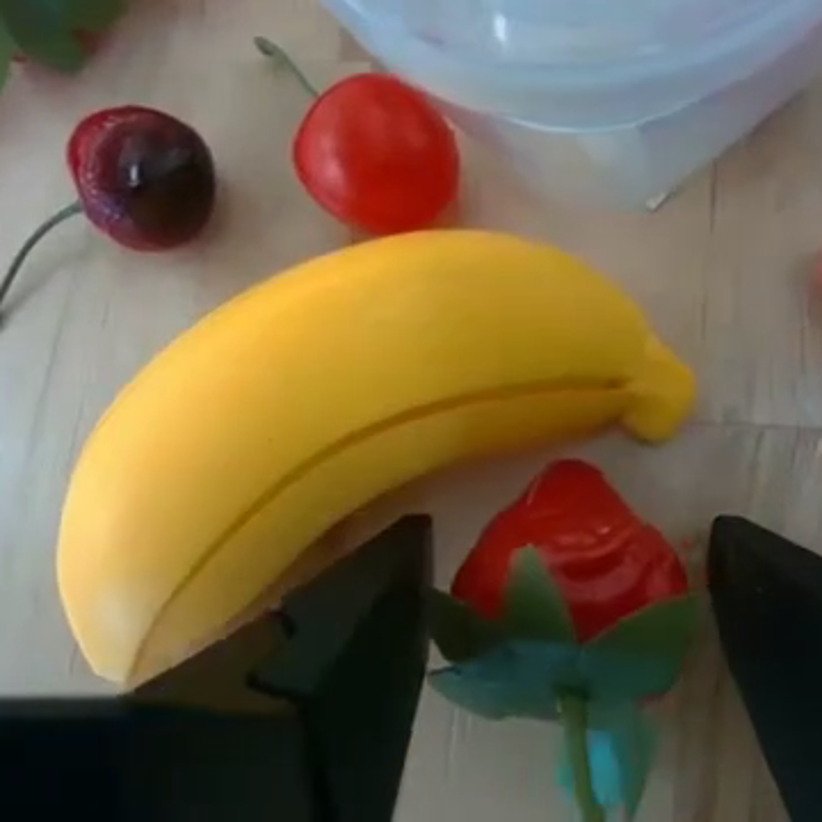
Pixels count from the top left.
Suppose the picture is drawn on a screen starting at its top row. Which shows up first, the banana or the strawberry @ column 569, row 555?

The banana

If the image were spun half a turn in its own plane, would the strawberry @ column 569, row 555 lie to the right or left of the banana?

Left

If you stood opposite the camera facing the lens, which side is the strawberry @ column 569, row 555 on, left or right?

Left

